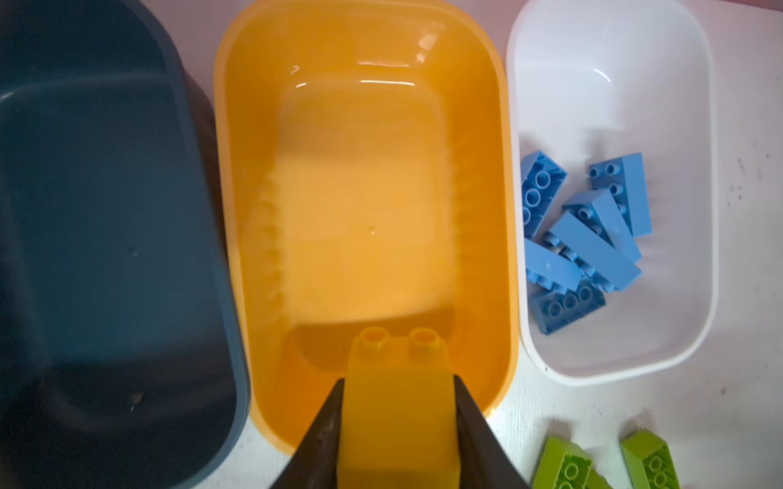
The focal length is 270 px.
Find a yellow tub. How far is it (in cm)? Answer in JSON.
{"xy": [478, 169], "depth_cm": 19.3}
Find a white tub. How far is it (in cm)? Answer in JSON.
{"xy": [614, 84], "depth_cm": 24.4}
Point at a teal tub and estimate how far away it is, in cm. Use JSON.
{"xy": [106, 212], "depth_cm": 18.6}
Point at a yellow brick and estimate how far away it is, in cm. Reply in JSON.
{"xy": [398, 415], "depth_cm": 7.3}
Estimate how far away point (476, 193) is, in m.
0.197
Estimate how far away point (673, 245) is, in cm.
22.3
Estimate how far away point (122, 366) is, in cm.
19.0
